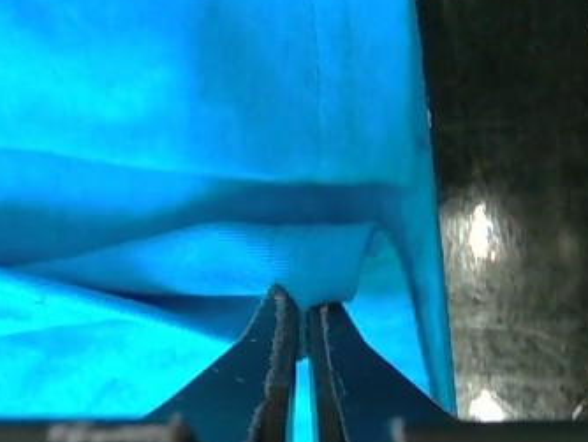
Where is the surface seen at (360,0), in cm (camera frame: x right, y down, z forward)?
(1.2, -4.1, 12.7)

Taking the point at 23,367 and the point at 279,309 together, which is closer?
the point at 279,309

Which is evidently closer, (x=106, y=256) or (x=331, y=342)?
(x=331, y=342)

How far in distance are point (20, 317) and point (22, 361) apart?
0.023 meters

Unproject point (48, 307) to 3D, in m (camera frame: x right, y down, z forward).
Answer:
(-0.061, 0.021, 0.173)

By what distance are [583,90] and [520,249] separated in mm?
38

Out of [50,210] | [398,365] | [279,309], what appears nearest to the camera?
[398,365]

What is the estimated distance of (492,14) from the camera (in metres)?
0.128

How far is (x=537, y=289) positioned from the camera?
15.6 cm

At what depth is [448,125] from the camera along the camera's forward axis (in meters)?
0.141

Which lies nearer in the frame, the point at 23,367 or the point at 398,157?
the point at 398,157

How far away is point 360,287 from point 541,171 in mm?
46

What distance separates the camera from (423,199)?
0.147 metres

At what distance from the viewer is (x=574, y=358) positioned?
0.163 m

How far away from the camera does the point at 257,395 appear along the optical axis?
90mm

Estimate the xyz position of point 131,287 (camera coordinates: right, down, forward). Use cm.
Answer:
(-3.9, 1.6, 16.7)

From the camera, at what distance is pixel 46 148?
15.7 cm

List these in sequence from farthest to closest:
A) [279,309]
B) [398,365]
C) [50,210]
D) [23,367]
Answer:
1. [23,367]
2. [50,210]
3. [279,309]
4. [398,365]

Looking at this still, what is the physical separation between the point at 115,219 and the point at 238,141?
1.66 inches

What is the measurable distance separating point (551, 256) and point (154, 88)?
92 millimetres

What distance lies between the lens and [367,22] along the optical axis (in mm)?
128

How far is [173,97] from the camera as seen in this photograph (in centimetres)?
13.8

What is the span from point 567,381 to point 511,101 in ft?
0.245
